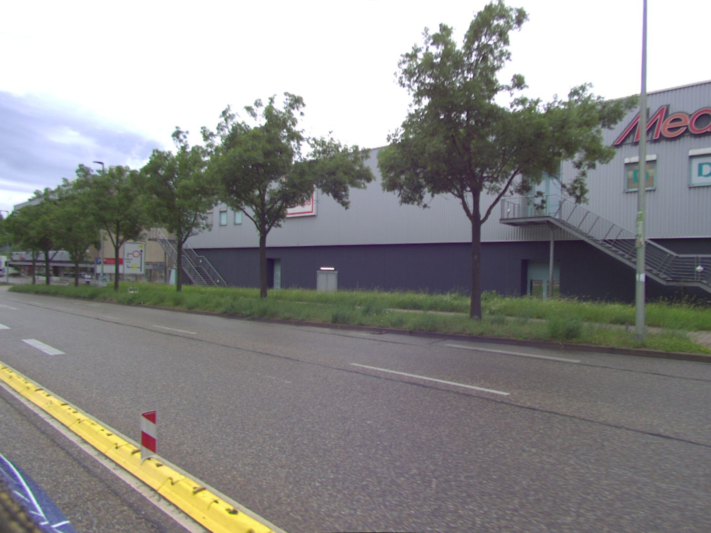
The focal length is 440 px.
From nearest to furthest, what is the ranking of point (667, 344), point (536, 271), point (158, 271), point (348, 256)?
point (667, 344) < point (536, 271) < point (348, 256) < point (158, 271)

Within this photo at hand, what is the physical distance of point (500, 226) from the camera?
25.9 metres

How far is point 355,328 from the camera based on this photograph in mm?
13440

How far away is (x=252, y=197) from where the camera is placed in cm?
2097

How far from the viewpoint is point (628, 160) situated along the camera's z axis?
21322 millimetres

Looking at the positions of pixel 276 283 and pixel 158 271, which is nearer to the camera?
pixel 276 283

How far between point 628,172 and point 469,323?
15.4 metres

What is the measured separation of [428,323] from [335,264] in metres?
23.8

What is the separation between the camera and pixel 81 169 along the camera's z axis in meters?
31.3

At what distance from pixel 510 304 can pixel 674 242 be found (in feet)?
34.6

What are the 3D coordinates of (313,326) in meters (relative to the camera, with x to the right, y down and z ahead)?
(-1.37, 1.89, 14.51)

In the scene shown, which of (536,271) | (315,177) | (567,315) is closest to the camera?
(567,315)

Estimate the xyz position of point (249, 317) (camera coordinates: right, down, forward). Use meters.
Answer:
(-3.97, 1.88, 16.90)

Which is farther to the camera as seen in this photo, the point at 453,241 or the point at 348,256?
the point at 348,256

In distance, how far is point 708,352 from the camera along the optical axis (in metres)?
8.48

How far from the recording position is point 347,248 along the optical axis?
34550mm

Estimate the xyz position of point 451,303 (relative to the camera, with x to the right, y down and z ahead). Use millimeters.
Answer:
(4089, 1518, 18702)

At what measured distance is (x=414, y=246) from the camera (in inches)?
1196

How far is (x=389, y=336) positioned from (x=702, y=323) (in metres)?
8.61

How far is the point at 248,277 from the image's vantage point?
4357 centimetres

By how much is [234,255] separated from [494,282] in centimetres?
2788

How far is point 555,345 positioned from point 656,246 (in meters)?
14.9

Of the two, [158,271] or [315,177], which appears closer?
[315,177]
